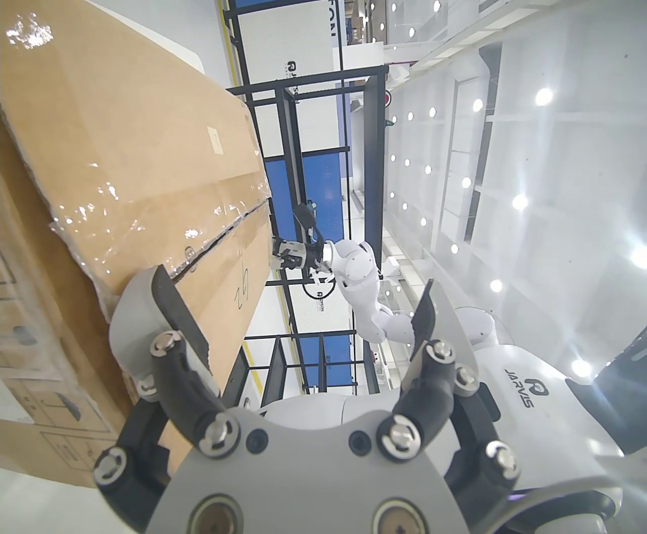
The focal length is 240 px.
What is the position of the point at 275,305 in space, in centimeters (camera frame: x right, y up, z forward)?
(-45.9, -47.1, 330.3)

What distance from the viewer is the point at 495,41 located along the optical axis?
11.423ft

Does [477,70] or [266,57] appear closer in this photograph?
[266,57]

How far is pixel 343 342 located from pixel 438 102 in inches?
205.80

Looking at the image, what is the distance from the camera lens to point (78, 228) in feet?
0.251

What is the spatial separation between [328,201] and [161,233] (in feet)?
10.116

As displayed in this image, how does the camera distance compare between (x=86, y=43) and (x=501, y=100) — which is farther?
(x=501, y=100)

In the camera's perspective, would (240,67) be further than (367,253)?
Yes

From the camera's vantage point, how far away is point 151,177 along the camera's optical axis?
0.378 feet

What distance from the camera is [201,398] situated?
0.213 feet

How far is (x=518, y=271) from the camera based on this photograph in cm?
381.3

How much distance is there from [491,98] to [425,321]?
5.820 meters

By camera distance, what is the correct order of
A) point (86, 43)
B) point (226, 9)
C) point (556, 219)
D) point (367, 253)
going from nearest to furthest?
1. point (86, 43)
2. point (367, 253)
3. point (226, 9)
4. point (556, 219)

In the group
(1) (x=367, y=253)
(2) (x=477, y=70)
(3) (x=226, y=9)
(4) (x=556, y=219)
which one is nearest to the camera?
(1) (x=367, y=253)

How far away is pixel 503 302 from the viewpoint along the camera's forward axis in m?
4.113

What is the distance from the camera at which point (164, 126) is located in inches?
5.11

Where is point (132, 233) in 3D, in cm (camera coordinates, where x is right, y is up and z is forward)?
(-7.4, 1.6, 9.9)

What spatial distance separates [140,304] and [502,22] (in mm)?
5469

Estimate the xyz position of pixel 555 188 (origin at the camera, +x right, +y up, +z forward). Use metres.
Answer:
(3.502, 1.175, 3.195)

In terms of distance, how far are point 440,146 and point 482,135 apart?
90.3cm

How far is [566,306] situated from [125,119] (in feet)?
15.194

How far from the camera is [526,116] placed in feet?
11.529

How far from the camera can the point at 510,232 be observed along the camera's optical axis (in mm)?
3988
